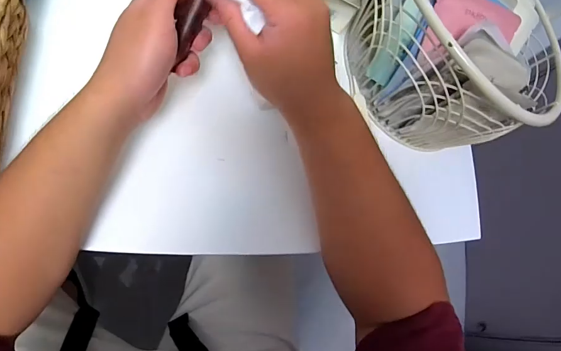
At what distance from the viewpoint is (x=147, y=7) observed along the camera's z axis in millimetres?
222

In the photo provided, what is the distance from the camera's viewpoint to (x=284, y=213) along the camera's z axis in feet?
1.167

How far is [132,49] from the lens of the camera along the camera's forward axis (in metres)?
0.220

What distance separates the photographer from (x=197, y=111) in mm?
336

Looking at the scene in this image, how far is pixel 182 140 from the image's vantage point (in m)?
0.330

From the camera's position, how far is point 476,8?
0.319 meters

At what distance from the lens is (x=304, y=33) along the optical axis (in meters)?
0.240

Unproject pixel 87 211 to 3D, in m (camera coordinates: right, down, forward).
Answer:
(-0.137, 0.028, 0.253)

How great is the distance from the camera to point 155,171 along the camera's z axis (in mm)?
322

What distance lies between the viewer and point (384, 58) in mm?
348
